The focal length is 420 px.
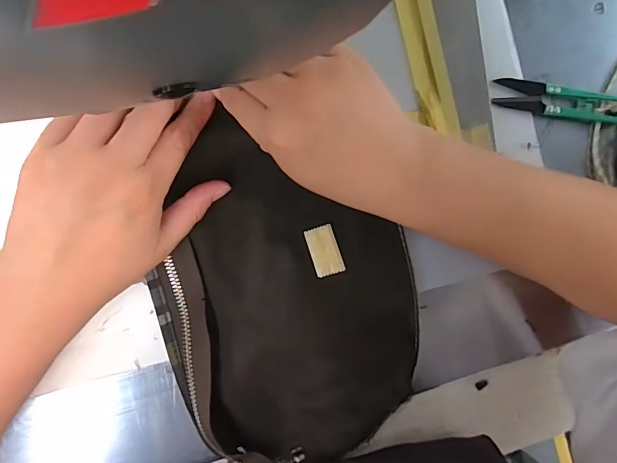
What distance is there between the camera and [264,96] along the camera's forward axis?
0.689ft

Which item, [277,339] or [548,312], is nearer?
[277,339]

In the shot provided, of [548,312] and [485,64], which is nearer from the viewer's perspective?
[485,64]

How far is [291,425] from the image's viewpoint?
28.5cm

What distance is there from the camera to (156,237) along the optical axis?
223 mm

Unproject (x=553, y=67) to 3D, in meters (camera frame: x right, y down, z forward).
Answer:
(0.173, -0.118, 0.315)

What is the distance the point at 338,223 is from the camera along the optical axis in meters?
0.274

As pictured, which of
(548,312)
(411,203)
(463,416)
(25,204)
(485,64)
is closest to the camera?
(25,204)

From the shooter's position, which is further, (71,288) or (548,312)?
(548,312)

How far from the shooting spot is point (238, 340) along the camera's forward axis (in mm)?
262

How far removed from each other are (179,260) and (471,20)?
257mm

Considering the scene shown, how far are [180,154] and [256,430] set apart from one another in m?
0.180

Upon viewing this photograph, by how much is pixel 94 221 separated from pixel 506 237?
0.229 metres

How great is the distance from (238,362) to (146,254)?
0.090 m

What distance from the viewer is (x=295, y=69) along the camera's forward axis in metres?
0.201

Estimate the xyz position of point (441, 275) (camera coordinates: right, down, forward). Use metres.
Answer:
(0.088, 0.028, 0.305)

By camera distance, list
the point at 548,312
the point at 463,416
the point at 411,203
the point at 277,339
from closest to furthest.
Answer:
the point at 411,203 < the point at 277,339 < the point at 463,416 < the point at 548,312

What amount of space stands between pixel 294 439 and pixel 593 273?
0.679 ft

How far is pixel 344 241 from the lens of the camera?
0.275m

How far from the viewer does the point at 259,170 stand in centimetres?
26.1

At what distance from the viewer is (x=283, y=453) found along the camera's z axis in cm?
28.3

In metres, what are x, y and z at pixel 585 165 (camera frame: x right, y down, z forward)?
(0.197, -0.050, 0.327)

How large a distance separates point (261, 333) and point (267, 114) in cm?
13.4
